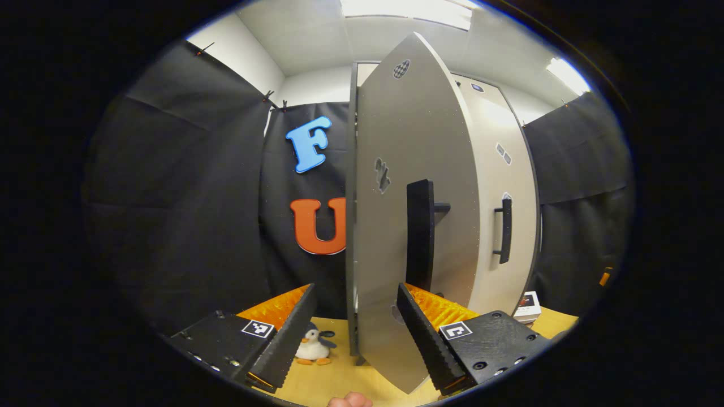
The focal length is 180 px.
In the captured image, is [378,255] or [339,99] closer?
[378,255]

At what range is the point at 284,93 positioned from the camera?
125.9cm

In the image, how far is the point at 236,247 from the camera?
629mm

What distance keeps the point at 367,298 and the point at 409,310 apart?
0.782ft

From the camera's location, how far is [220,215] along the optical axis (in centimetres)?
55.8

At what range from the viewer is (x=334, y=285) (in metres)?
0.892

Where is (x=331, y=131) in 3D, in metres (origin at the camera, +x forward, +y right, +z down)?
(0.935, -0.173, -0.478)

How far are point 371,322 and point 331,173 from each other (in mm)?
806

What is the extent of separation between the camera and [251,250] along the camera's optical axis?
729mm

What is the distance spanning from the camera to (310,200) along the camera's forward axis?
90.3 cm

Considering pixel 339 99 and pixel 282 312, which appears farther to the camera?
pixel 339 99

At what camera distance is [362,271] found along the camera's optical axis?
0.327 m

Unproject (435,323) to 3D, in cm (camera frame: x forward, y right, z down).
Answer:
(7.4, 4.1, 7.3)

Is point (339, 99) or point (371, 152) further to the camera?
point (339, 99)

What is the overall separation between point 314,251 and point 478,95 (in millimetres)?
1013

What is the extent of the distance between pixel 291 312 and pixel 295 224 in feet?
2.823

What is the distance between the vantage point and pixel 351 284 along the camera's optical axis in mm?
345
